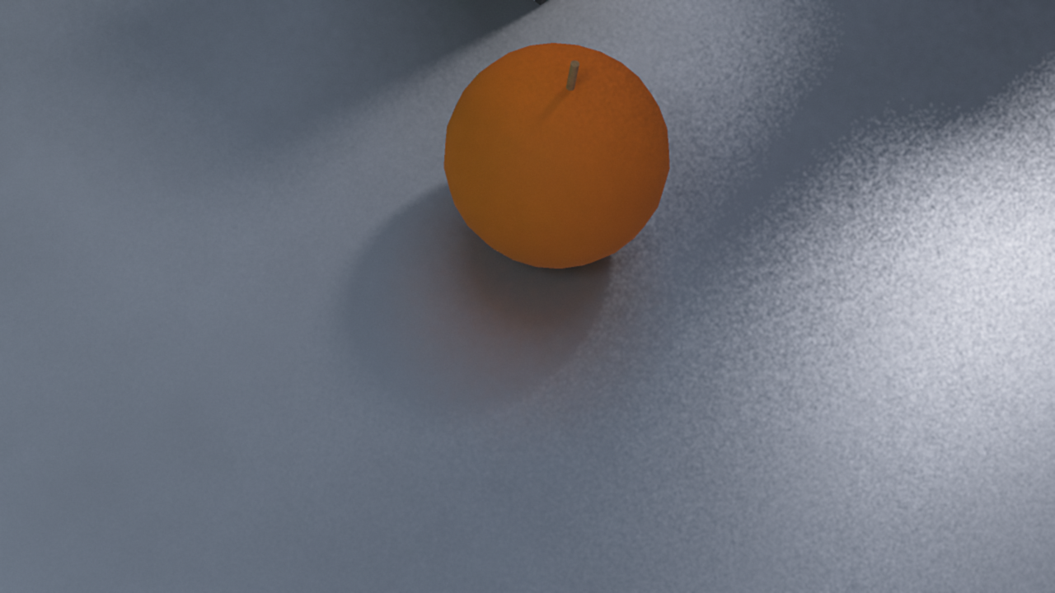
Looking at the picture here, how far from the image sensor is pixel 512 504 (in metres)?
0.403

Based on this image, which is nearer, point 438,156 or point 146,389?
point 146,389

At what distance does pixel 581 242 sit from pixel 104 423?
5.78 inches

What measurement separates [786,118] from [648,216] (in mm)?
97

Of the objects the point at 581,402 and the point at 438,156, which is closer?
the point at 581,402

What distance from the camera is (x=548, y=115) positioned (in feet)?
1.316

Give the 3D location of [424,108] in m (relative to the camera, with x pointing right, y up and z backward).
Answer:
(-0.035, 0.064, -0.478)

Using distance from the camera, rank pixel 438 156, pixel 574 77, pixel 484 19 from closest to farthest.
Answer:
pixel 574 77
pixel 438 156
pixel 484 19

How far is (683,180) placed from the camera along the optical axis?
473 mm

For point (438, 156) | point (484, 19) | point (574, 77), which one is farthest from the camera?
point (484, 19)

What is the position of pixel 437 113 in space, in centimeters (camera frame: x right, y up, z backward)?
(-3.1, 6.2, -47.8)

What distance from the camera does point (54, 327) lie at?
0.418 m

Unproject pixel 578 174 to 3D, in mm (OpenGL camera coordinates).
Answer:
(14, 35, -400)

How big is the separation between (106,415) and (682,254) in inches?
7.29

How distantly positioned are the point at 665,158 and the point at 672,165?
0.186 feet

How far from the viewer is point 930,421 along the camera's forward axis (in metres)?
0.433

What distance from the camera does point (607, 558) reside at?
0.397 meters

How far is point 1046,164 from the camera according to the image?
495mm

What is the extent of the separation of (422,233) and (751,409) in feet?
0.386

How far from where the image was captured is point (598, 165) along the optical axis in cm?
40.1

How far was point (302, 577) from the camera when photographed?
1.262 ft

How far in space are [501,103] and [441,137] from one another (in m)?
0.070
